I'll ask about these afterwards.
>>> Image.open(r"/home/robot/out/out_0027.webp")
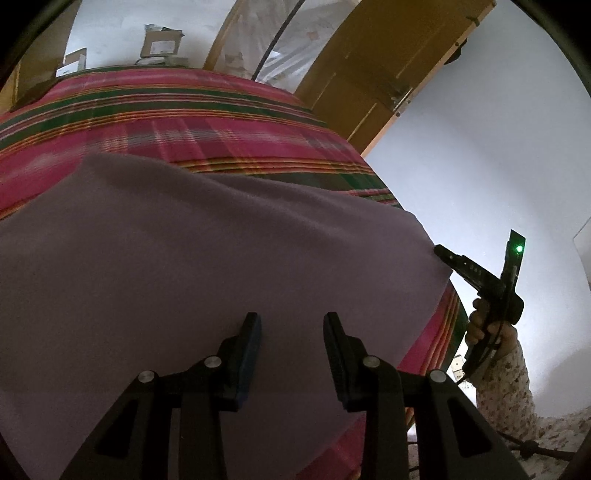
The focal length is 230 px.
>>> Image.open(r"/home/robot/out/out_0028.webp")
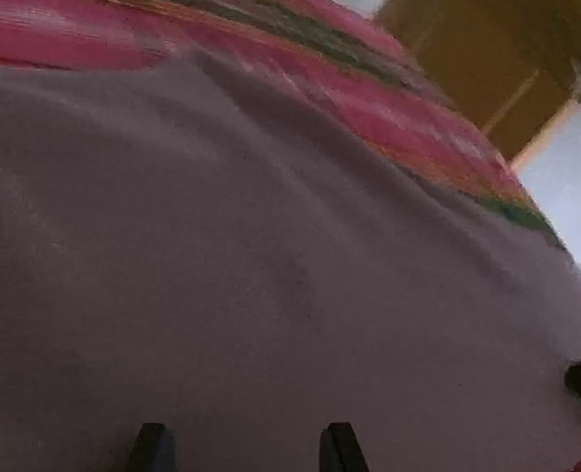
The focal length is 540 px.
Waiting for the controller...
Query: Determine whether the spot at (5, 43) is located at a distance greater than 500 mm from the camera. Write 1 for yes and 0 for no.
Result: 0
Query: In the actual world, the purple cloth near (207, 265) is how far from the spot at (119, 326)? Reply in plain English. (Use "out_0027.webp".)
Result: The distance from the purple cloth near (207, 265) to the spot at (119, 326) is 63 mm.
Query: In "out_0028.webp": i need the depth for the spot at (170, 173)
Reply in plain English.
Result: The distance between the lens and the spot at (170, 173) is 187 mm.
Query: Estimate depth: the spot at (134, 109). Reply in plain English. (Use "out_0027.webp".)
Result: The photo places the spot at (134, 109) at a depth of 191 mm.
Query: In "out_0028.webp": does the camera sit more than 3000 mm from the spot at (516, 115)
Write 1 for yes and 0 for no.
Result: 0
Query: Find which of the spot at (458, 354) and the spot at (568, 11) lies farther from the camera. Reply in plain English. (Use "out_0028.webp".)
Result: Between the spot at (458, 354) and the spot at (568, 11), the greater distance from the camera belongs to the spot at (568, 11).
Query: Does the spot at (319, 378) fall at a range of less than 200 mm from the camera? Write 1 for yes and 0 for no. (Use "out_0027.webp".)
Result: 1
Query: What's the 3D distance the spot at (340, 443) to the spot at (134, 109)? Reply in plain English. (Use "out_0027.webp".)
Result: The distance of the spot at (340, 443) from the spot at (134, 109) is about 403 mm.
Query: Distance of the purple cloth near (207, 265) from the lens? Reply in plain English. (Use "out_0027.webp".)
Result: The distance from the camera to the purple cloth near (207, 265) is 127 mm.
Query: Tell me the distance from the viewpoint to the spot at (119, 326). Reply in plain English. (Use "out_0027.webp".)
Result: The camera's distance to the spot at (119, 326) comes out to 84 mm.
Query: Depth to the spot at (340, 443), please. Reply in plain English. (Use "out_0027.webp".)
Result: The depth of the spot at (340, 443) is 109 mm.
